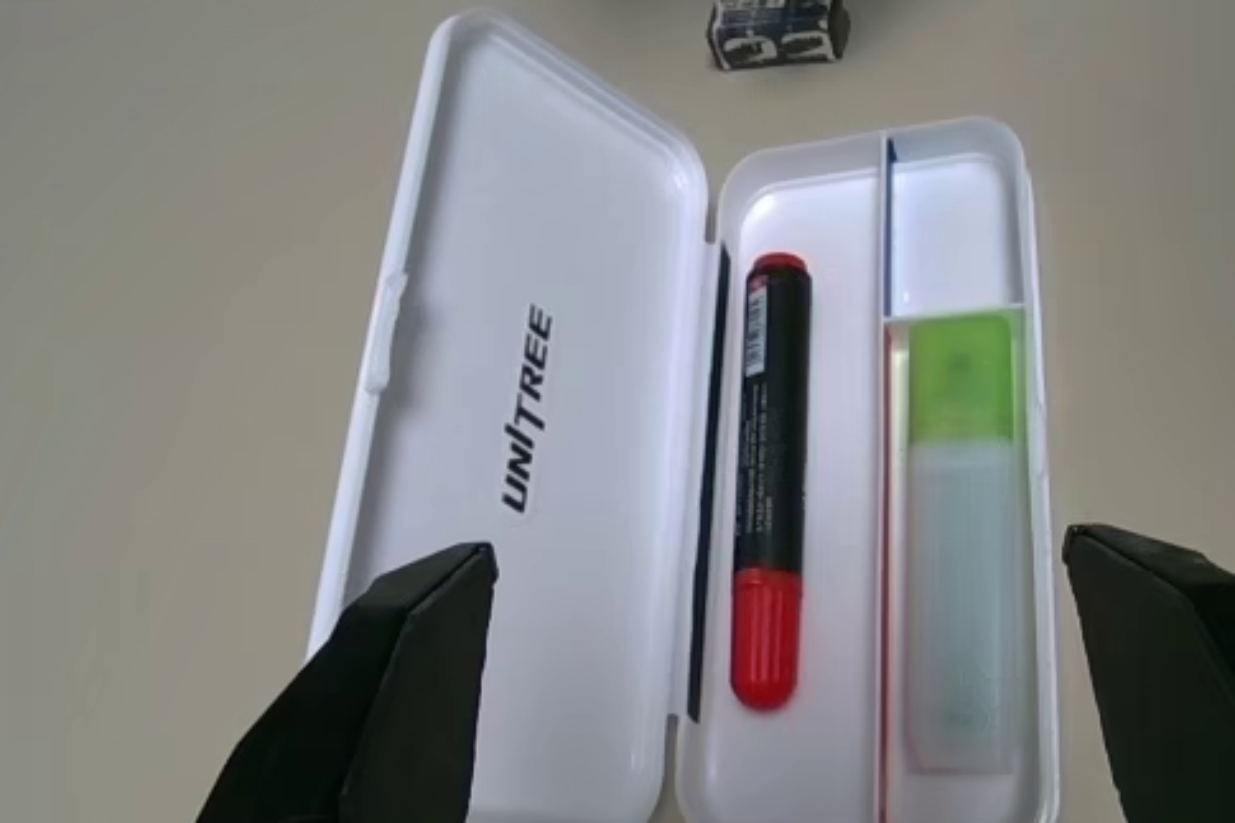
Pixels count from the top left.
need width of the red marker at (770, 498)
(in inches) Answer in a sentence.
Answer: The width across the red marker at (770, 498) works out to 0.6in.
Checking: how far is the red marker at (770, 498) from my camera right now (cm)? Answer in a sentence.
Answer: From where the picture was taken, the red marker at (770, 498) is about 25.3cm away.
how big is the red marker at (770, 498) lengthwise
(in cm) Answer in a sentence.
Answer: The longest visible dimension of the red marker at (770, 498) is 12.4cm.
